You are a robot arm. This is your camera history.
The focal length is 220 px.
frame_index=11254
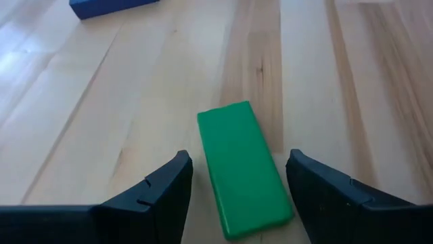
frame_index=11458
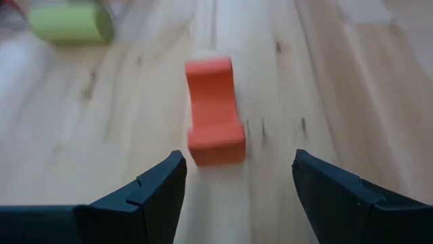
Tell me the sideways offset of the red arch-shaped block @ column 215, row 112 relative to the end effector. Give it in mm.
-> 12 millimetres left
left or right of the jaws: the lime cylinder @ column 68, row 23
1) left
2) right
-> 1)
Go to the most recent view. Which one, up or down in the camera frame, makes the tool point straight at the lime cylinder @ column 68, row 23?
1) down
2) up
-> 2)
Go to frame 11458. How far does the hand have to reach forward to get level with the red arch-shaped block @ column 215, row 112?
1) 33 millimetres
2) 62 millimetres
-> 1)
